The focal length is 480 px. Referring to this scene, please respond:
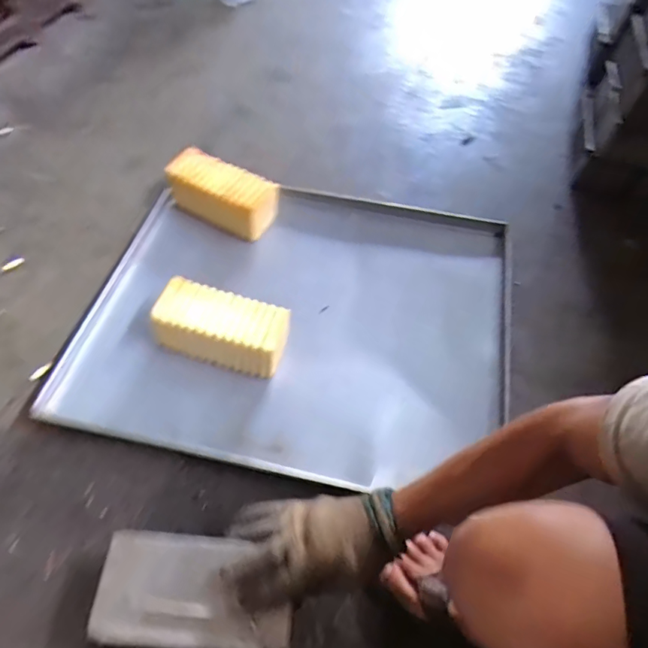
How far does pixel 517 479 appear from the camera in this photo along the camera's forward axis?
431 millimetres

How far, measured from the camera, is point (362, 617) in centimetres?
58.5

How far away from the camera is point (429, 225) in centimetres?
94.9

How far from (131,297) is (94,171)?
37.8 cm

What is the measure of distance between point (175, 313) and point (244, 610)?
15.46 inches

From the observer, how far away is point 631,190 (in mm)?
1072

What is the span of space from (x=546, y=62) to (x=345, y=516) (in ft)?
4.369

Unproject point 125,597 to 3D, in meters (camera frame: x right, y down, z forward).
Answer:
(-0.206, 0.283, 0.500)

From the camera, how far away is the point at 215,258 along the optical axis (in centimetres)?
86.8

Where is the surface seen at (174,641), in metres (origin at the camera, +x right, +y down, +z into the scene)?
(-0.150, 0.317, 0.482)

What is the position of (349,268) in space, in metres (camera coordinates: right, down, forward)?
(0.044, -0.098, 0.851)

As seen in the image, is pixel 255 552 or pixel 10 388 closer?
pixel 255 552

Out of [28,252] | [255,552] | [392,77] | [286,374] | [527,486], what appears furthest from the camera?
[392,77]

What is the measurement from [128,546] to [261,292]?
0.439 metres

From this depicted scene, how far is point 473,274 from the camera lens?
0.868m

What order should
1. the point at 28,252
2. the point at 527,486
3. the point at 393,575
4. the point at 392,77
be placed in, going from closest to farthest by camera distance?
the point at 527,486 < the point at 393,575 < the point at 28,252 < the point at 392,77

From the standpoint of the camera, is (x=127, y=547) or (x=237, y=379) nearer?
(x=127, y=547)

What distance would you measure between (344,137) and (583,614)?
3.509ft

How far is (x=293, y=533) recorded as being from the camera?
0.506 meters

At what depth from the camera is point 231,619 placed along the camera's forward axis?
49.0cm

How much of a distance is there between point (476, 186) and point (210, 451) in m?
0.859

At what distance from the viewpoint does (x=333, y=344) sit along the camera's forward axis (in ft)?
2.509
